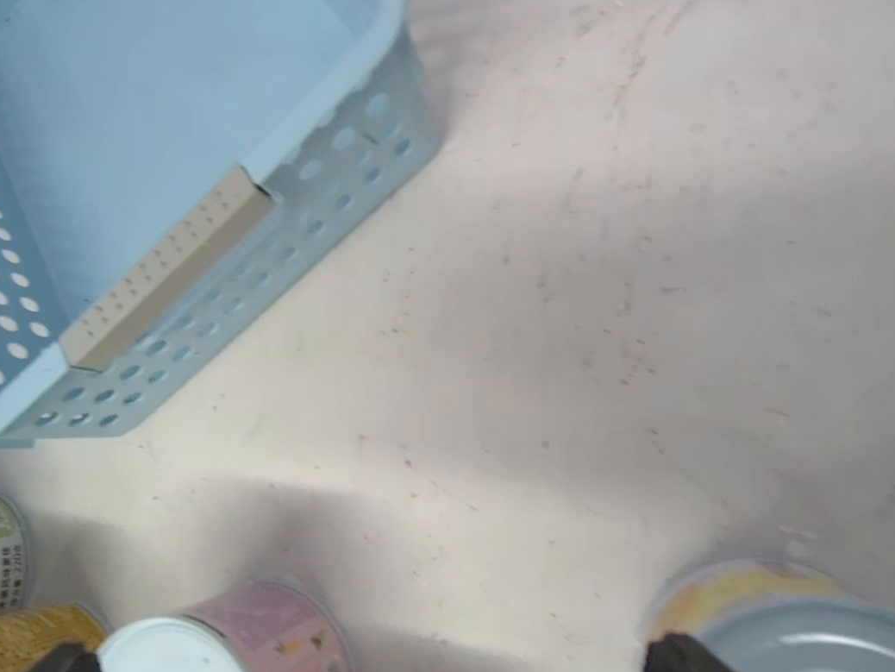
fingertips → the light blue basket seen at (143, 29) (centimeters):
33
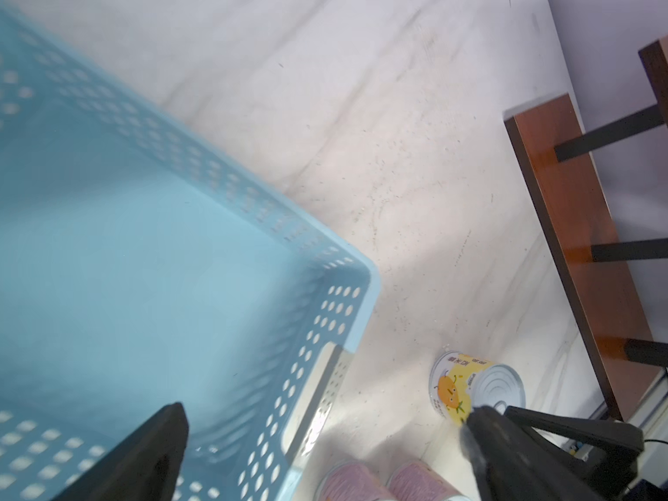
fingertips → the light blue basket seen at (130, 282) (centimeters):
22
